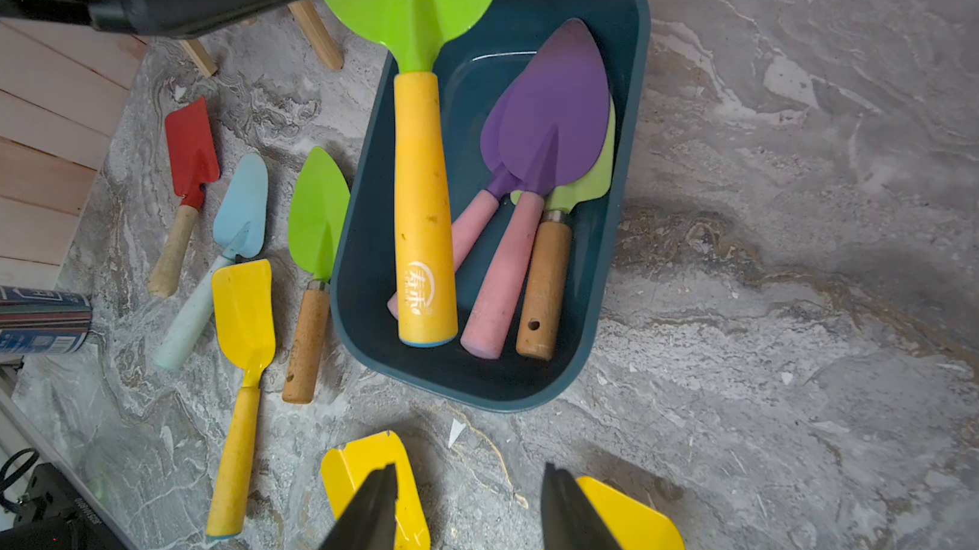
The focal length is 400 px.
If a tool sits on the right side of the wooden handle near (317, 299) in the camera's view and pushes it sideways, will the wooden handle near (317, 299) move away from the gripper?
Yes.

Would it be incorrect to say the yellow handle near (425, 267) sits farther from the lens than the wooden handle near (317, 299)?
Yes.

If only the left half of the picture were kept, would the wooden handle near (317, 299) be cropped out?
No.

